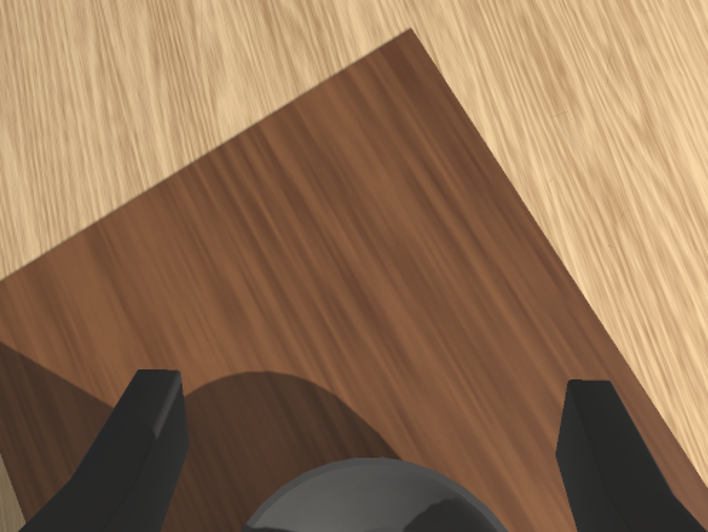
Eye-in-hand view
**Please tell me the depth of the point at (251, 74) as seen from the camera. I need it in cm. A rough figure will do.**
around 39cm

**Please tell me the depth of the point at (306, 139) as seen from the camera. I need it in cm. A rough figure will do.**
around 37cm

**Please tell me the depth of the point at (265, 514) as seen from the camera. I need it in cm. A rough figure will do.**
around 30cm

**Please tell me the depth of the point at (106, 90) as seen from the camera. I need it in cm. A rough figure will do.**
around 41cm

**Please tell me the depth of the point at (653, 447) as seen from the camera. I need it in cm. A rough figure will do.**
around 31cm

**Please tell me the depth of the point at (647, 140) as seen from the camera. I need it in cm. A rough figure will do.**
around 34cm

